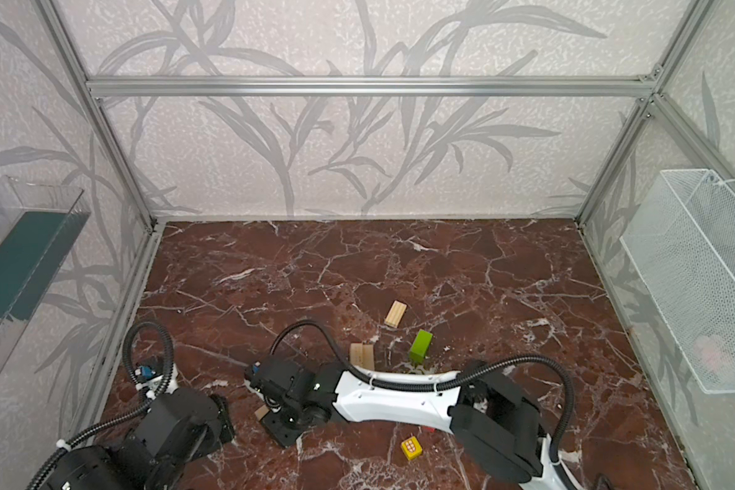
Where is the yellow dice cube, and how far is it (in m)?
(410, 446), 0.841 m
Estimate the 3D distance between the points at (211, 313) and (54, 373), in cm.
32.0
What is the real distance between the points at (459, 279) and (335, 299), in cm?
31.0
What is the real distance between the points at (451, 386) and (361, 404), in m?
0.131
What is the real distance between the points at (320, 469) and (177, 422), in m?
0.439
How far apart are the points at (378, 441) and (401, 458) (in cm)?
5.1
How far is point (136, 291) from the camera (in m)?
1.123
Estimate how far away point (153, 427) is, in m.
0.477
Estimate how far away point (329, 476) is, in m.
0.827
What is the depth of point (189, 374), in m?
0.953
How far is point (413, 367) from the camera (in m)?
0.962
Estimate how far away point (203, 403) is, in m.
0.519
